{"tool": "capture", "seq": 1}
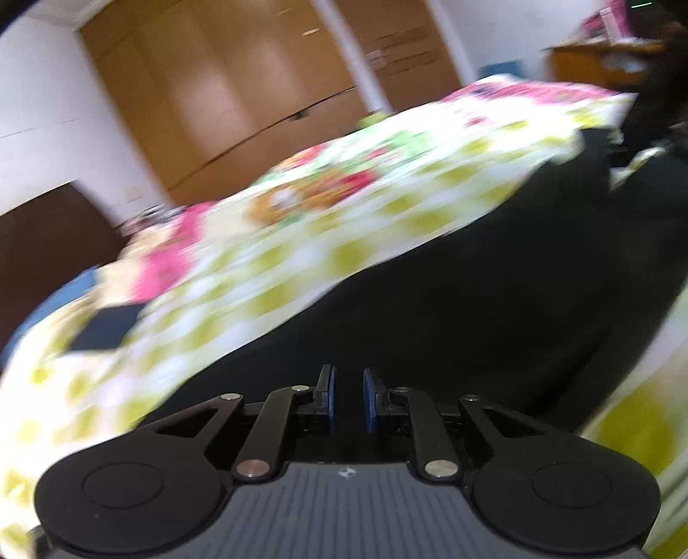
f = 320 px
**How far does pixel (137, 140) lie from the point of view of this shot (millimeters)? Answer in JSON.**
{"value_mm": 1811}

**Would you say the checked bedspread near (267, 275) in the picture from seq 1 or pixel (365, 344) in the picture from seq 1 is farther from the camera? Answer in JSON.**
{"value": "checked bedspread near (267, 275) in the picture from seq 1"}

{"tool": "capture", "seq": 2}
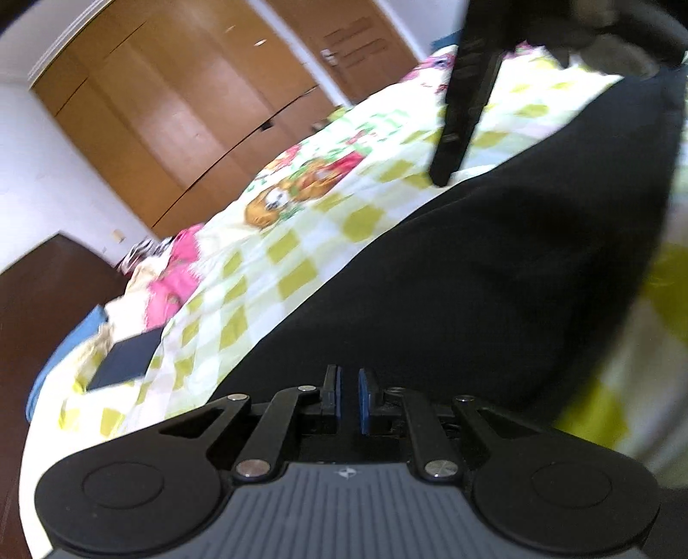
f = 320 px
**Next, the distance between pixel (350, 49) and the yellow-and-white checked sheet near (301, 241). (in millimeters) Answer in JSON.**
{"value_mm": 2916}

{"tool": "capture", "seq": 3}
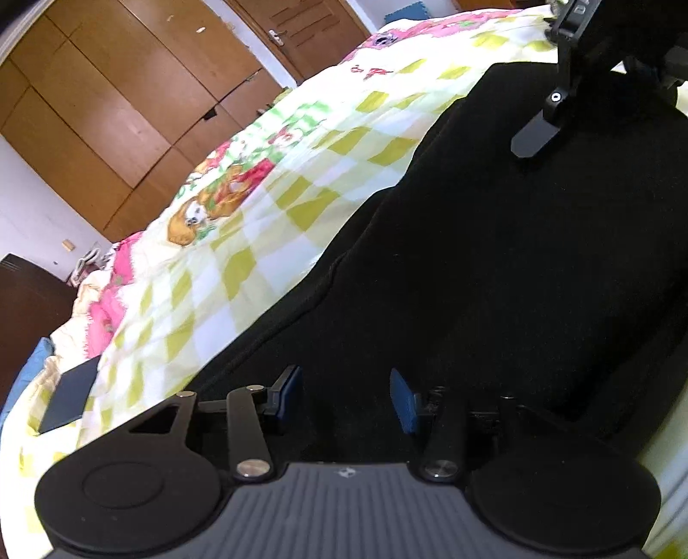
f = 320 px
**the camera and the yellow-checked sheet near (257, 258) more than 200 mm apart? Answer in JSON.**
{"value": true}

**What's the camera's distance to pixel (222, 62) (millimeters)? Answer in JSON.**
{"value_mm": 1632}

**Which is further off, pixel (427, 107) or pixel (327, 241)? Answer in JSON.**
{"value": "pixel (427, 107)"}

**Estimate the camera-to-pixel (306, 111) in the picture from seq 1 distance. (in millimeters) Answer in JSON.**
{"value_mm": 2003}

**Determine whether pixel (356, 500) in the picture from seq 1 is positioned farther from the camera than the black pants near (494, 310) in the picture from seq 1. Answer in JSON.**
{"value": false}

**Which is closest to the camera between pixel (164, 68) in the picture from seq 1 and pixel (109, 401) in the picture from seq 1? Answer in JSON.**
{"value": "pixel (109, 401) in the picture from seq 1"}

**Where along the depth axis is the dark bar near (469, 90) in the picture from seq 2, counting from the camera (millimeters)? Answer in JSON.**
{"value_mm": 126}

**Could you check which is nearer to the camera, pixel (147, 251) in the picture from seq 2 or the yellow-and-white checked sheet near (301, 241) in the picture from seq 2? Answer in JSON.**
{"value": "yellow-and-white checked sheet near (301, 241) in the picture from seq 2"}

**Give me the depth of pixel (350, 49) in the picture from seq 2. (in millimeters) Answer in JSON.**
{"value_mm": 2318}

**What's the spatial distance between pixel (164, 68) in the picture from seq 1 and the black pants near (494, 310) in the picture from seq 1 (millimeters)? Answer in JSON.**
{"value_mm": 2582}

